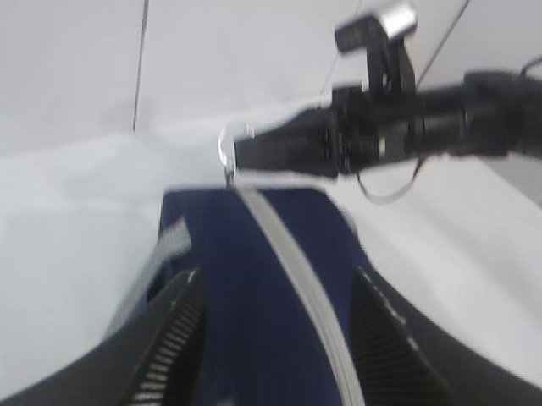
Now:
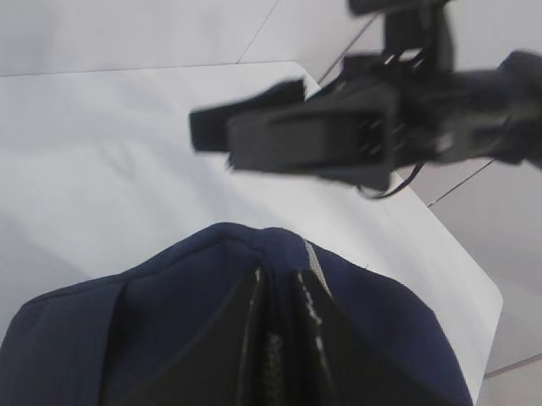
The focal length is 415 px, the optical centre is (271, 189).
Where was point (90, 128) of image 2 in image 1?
[209, 145]
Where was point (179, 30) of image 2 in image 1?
[268, 67]
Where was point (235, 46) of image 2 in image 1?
[317, 72]
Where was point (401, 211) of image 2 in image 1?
[499, 194]
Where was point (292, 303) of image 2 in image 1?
on the gripper
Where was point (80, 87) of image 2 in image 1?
[201, 120]
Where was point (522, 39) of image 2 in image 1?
out of view
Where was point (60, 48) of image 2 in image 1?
[186, 94]
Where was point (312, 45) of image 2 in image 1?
hidden
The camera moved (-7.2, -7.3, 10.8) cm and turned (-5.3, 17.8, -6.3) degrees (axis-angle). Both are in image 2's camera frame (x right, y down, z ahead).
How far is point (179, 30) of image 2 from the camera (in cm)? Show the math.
Match in image 1: (268, 67)
Lens distortion: small
With the camera's turn undone = (268, 67) rotated by (5.3, -17.8, 6.3) degrees = (149, 10)
Disparity in x = 149 - 179 = -30 px
Pixels from centre = 149 - 271 = -122 px
Depth = (focal length · move right - pixels from centre · move ahead) / disparity = (415 · (-7.2) - (-122) · 10.8) / (-30) = (-2988 - (-1317.6)) / (-30) = -1670.4 / (-30) = 55.7 cm
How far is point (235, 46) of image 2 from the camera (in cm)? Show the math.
Match in image 1: (317, 72)
Lens distortion: small
With the camera's turn undone = (317, 72) rotated by (5.3, -17.8, 6.3) degrees = (202, 27)
Disparity in x = 202 - 235 = -33 px
Pixels from centre = 202 - 271 = -69 px
Depth = (focal length · move right - pixels from centre · move ahead) / disparity = (415 · (-7.2) - (-69) · 10.8) / (-33) = (-2988 - (-745.2)) / (-33) = -2242.8 / (-33) = 68.0 cm
